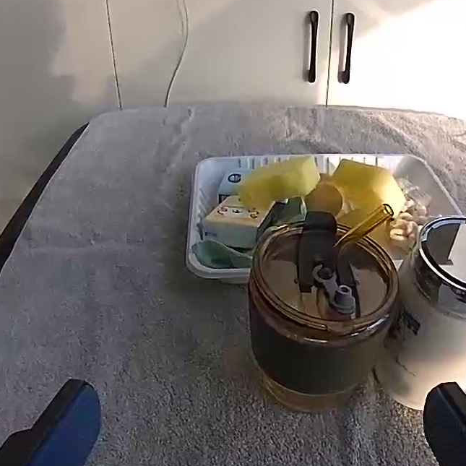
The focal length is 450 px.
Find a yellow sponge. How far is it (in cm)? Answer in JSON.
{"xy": [281, 180], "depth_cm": 39.4}
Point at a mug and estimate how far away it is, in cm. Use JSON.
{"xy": [462, 278], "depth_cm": 23.1}
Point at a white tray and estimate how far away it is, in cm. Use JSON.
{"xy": [405, 167], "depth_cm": 50.8}
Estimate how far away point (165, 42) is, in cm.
68.0
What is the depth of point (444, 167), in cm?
54.8
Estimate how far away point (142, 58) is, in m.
0.701
